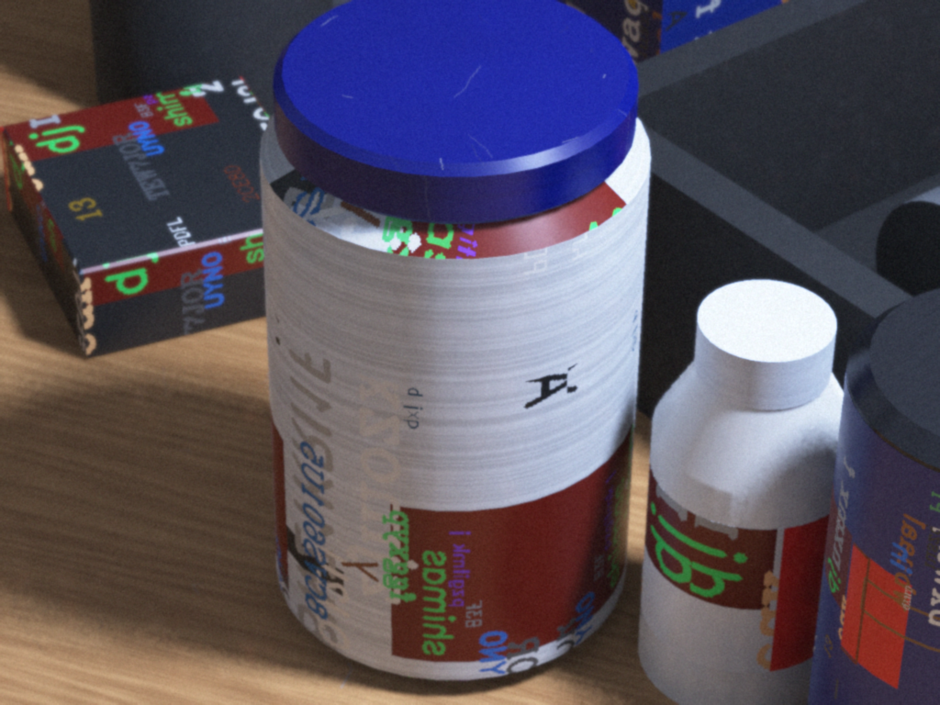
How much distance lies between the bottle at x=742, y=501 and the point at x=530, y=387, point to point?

5.3 cm

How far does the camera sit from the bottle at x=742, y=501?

60.5 cm

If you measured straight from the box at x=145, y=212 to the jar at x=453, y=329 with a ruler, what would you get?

19.5 cm

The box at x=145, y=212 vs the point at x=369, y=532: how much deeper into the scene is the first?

13.3 cm

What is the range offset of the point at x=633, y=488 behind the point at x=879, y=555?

15.7 cm

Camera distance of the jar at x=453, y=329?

58.4 cm

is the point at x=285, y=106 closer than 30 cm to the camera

nope

